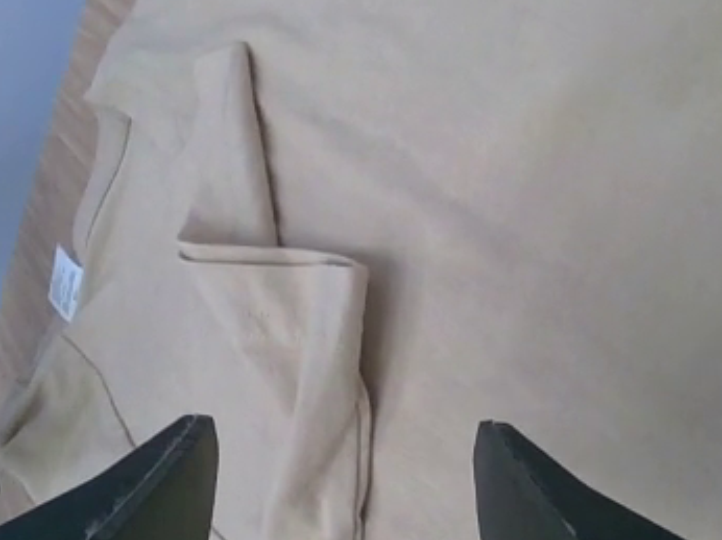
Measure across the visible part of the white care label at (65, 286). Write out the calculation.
Actual span ≈ 2.9 cm
Edges: (61, 315), (70, 257)
Span in pixels = sqrt((70 - 61)^2 + (315 - 257)^2) = 59 px
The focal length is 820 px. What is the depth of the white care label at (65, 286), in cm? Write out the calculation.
Distance from the camera = focal length * actual span / span in pixels = 820 * 2.9 / 59 = 40.3 cm
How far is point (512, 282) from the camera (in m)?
0.206
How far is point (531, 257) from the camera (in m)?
0.202
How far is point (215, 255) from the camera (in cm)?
29.1
